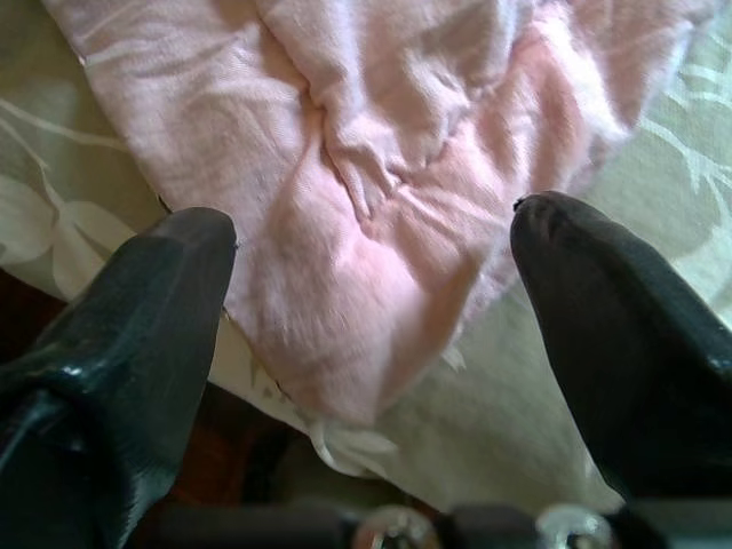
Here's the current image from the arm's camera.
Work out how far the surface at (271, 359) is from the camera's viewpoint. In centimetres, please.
12.3 cm
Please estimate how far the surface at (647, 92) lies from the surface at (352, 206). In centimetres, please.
9.4 cm
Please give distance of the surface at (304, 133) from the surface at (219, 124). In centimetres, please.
2.2 cm
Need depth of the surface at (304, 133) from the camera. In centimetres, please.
11.6 cm
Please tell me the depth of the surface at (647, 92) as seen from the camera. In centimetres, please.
13.1 cm
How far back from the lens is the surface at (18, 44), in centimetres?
13.3 cm
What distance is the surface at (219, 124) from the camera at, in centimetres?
11.6 cm
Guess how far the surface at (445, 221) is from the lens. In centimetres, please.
12.1 cm
